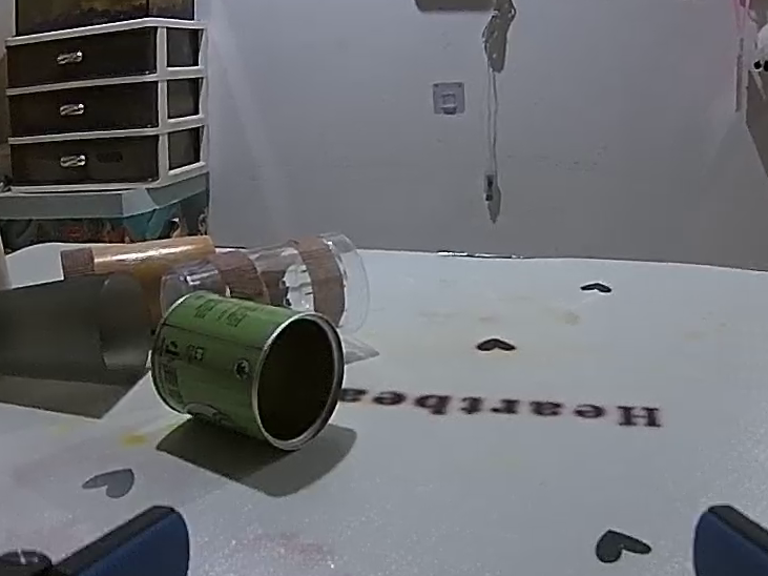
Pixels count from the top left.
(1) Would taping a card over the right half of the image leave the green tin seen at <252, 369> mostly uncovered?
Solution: yes
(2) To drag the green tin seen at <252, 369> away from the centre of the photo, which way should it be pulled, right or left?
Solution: left
